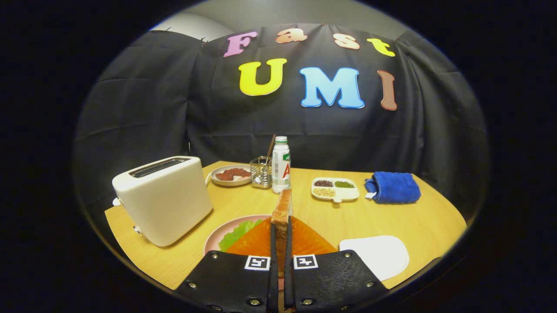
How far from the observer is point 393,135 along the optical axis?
618 mm

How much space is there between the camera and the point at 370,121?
0.636 meters

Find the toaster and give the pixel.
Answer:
(163,197)

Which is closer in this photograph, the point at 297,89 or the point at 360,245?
the point at 360,245

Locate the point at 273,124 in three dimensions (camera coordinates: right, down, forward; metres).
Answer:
(-0.055, -0.248, 0.782)

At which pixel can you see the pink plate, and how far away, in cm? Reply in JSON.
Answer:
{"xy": [216, 238], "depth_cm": 21.7}

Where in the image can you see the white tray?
(379, 256)

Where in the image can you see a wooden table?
[417, 219]

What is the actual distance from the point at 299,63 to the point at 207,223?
3.208ft

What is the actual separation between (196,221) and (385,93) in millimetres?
1051

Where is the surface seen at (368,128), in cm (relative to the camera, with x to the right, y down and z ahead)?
(46.1, -20.6, 65.0)

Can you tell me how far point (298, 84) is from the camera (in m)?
0.691

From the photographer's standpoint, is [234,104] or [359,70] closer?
[359,70]

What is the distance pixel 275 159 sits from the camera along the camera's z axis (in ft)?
1.417

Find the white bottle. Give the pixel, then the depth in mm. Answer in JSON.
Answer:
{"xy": [281, 164], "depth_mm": 433}

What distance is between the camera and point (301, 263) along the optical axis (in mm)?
60

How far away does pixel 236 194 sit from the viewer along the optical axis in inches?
18.01

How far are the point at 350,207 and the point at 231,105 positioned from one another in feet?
2.954

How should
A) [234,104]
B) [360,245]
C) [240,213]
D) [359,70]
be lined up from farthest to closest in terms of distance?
[234,104]
[359,70]
[240,213]
[360,245]

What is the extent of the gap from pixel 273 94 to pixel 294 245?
84.0 cm

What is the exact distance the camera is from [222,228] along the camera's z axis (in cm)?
24.3

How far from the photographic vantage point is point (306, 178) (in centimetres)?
58.7
